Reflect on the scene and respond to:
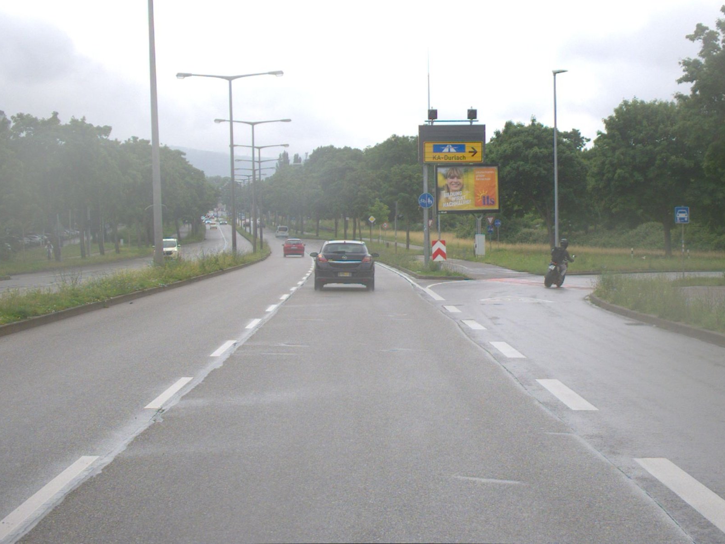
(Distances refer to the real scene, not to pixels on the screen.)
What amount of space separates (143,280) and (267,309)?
27.6 feet

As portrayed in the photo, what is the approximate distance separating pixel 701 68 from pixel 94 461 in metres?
53.9

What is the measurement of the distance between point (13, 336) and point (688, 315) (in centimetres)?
1152

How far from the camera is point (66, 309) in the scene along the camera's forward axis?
26.8 meters

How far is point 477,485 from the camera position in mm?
9286

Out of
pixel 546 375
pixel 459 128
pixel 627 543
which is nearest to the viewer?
pixel 627 543

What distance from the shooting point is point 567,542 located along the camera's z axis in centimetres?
760

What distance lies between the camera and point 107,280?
112 feet

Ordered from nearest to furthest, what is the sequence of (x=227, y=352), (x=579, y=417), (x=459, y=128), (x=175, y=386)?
(x=579, y=417) < (x=175, y=386) < (x=227, y=352) < (x=459, y=128)

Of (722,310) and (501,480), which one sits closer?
(501,480)

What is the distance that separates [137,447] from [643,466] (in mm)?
3448

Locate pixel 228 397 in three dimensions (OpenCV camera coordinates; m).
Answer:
(-1.19, 1.10, 13.79)

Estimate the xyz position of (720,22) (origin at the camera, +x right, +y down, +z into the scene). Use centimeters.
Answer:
(1431, -990, 6196)

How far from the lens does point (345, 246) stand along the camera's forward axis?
42.5 meters

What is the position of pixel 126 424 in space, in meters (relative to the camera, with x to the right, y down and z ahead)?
(-1.83, 1.17, 12.04)

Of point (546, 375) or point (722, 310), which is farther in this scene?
point (722, 310)

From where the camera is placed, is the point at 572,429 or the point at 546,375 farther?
the point at 546,375

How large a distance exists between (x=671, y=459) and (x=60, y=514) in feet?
14.1

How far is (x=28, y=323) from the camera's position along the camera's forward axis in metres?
23.9

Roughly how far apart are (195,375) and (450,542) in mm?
8850

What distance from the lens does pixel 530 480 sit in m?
9.43

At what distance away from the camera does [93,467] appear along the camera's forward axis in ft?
32.3

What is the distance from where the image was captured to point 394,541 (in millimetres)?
7657
